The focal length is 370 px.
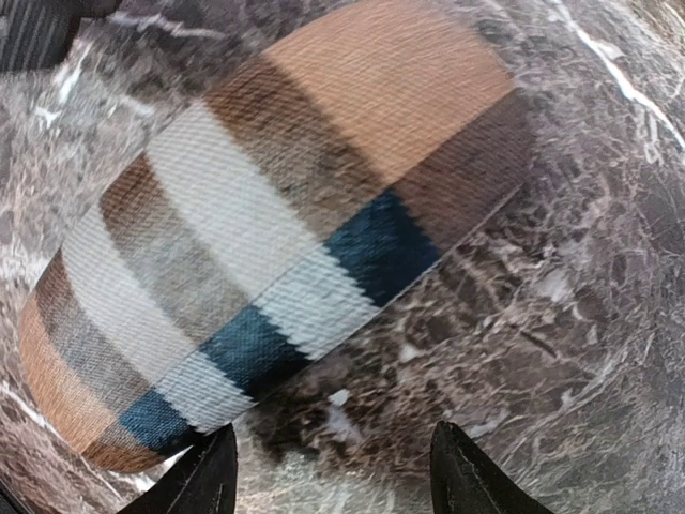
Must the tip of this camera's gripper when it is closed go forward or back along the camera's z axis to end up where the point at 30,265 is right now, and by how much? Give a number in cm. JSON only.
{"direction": "forward", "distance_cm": 1.8}

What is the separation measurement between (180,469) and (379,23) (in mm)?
107

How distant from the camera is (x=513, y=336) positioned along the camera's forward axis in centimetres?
10.2

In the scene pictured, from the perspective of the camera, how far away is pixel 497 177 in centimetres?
6.8

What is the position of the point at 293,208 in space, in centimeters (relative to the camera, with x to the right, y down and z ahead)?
(-0.7, -0.9, 6.5)

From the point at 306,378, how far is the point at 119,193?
7.3 centimetres

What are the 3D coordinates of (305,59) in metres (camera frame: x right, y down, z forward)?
(-0.005, -0.040, 0.066)

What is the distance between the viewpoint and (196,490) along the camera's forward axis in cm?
6.5

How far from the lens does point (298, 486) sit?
107mm

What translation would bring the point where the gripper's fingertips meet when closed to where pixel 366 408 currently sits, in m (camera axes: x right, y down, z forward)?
(0.010, -0.006, 0.011)

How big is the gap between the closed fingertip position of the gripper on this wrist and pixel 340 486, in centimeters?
2.7

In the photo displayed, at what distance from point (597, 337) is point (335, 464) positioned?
0.098 m

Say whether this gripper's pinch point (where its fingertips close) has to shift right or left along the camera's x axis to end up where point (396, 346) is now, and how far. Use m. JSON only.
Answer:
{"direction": "right", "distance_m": 0.018}

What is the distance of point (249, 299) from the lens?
6.6cm

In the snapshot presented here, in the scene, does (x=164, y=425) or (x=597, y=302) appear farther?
(x=597, y=302)

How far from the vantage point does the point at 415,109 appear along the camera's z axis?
0.064 metres

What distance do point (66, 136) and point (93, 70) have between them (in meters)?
0.028

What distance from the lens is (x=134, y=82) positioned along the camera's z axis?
0.108 metres

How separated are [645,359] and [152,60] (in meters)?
0.212

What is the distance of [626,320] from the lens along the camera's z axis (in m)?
0.099

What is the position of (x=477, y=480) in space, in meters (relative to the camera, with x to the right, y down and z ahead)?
(0.030, 0.047, 0.063)

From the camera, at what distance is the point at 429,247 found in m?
0.068

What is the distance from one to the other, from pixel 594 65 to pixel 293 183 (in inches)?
4.84

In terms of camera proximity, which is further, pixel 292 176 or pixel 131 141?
pixel 131 141
